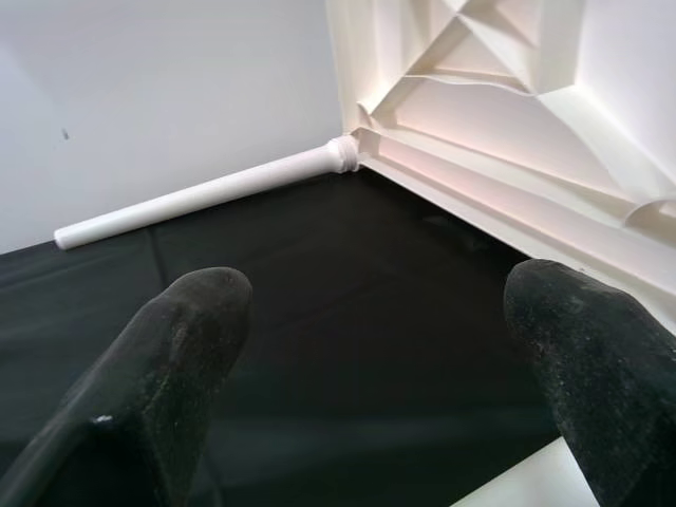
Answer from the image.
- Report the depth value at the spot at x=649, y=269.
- roughly 25 cm
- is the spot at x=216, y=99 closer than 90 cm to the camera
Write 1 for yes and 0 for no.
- 1
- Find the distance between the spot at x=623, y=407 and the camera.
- roughly 6 cm
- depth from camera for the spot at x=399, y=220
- roughly 49 cm
